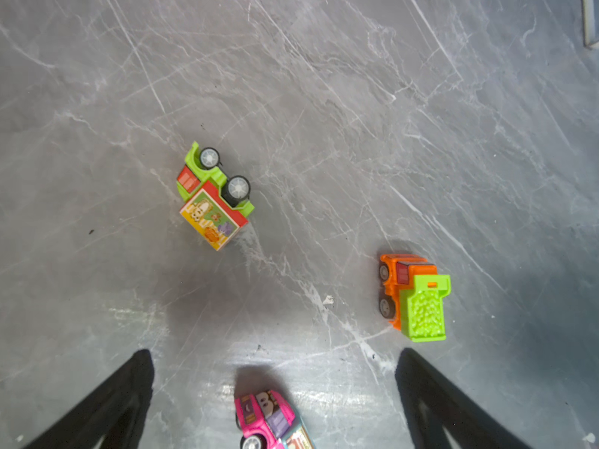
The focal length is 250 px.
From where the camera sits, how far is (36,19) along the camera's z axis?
13.5 cm

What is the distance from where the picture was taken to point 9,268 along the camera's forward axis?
0.123 m

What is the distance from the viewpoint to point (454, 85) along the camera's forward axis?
0.725ft

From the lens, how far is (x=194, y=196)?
0.129m

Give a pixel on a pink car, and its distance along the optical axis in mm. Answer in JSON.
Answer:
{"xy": [271, 420], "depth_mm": 133}

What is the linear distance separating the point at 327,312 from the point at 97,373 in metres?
0.139

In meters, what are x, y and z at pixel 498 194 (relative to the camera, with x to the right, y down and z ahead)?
(0.162, -0.023, 0.224)

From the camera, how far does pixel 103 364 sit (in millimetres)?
133

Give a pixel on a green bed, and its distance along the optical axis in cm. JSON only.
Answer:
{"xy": [414, 298], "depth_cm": 16.1}

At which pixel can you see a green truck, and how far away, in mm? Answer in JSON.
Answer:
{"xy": [214, 196], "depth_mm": 131}

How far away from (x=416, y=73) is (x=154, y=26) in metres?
0.197

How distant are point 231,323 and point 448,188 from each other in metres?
0.189

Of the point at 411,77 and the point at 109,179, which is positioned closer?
the point at 109,179

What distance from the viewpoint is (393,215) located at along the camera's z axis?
19.4 centimetres

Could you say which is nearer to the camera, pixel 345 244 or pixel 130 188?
pixel 130 188

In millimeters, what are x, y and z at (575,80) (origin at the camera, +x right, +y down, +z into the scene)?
(260, -128, 263)

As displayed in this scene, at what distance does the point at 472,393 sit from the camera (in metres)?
0.200

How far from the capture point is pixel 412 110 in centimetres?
20.7

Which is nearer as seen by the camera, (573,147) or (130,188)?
(130,188)
